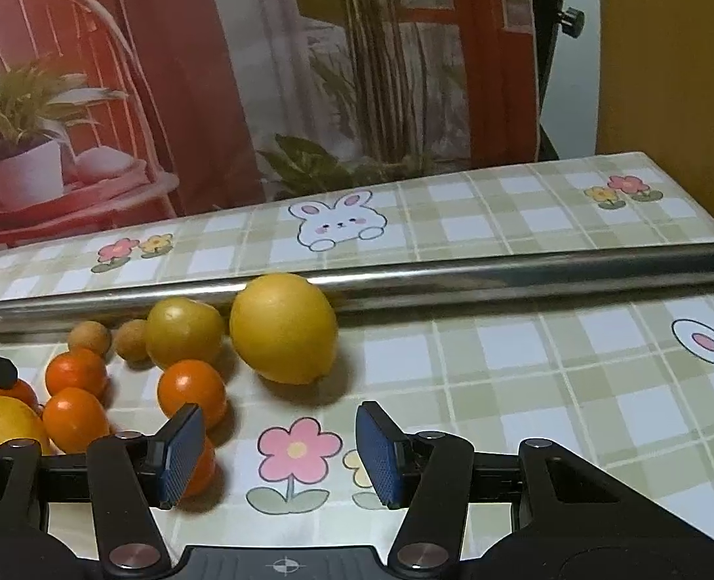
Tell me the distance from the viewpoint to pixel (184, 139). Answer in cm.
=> Maybe 61.5 cm.
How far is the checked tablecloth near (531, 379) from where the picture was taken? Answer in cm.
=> It's about 25.8 cm away.
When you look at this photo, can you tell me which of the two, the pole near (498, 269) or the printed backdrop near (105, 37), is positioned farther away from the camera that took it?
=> The printed backdrop sits farther back.
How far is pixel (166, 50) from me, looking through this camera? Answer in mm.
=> 535 mm from the camera.
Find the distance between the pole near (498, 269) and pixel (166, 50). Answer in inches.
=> Roughly 19.6 in in a straight line.
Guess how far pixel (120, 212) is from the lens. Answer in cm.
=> It's roughly 66.4 cm from the lens.
